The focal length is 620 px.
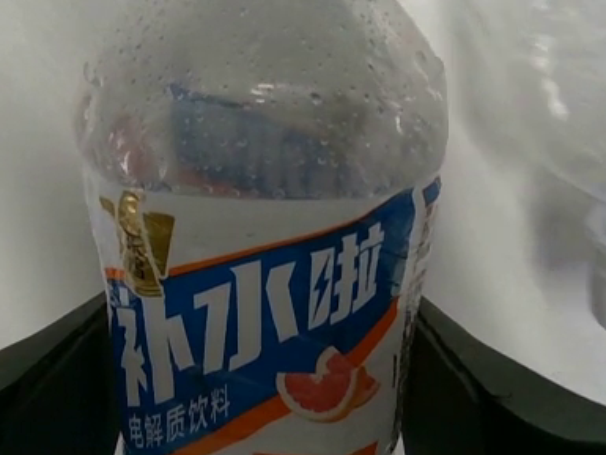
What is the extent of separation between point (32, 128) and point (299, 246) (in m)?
0.10

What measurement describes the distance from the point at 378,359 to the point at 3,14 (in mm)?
120

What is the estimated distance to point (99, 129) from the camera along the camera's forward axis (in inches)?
3.64

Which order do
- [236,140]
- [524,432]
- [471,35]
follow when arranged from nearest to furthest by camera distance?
[524,432] < [236,140] < [471,35]

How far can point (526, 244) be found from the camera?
0.16 meters

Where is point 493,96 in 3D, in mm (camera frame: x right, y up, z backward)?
(45, 31, -146)

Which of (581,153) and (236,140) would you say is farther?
(581,153)

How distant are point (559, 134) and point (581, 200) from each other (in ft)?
0.06

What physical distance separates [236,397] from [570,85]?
104mm

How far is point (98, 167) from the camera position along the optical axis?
0.09 meters

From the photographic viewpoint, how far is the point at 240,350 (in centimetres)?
9.8

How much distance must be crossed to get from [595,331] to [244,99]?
0.429 ft

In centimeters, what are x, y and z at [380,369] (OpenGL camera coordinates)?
(1.3, -2.4, -10.5)

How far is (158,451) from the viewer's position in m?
0.11

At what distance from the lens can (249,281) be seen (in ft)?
0.31

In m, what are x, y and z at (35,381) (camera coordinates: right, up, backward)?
(-0.039, -0.022, -0.089)

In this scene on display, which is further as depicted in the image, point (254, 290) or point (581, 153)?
point (581, 153)

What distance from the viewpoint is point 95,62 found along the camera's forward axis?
0.15m

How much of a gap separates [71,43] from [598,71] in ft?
0.41

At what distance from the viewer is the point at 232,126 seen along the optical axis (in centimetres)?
8.8

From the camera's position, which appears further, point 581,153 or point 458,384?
point 581,153

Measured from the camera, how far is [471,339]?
108mm

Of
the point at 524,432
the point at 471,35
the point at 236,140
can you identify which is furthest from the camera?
the point at 471,35
